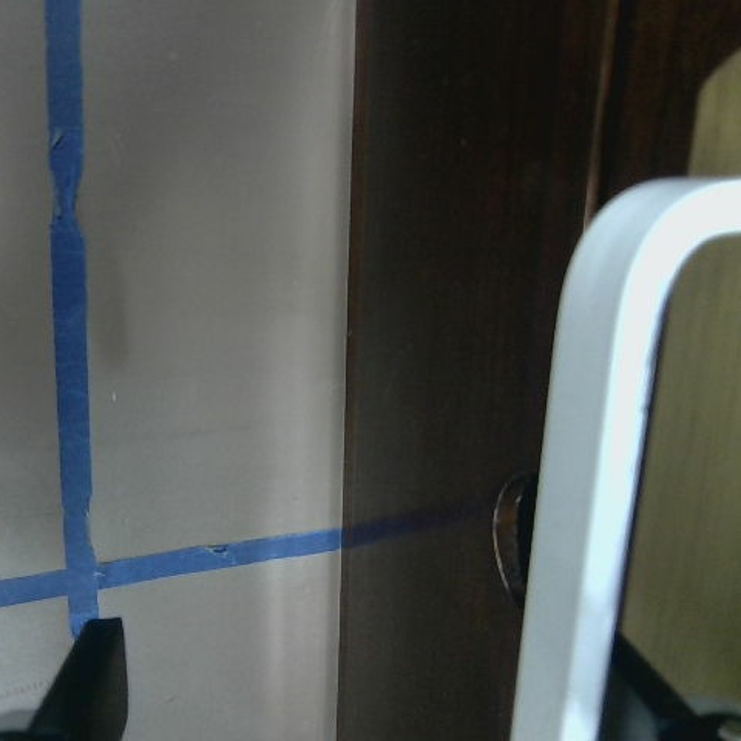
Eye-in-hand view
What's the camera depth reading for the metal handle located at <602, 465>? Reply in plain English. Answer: Measured from the camera, the metal handle located at <602, 465> is 122 mm away.
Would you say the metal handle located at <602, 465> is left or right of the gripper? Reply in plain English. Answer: Compared with the jaws, the metal handle located at <602, 465> is off to the right.
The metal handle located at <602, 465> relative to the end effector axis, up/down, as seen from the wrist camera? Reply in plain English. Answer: Aligning the fingers with the metal handle located at <602, 465>, as seen in the wrist camera, takes a vertical move of 46 mm up.
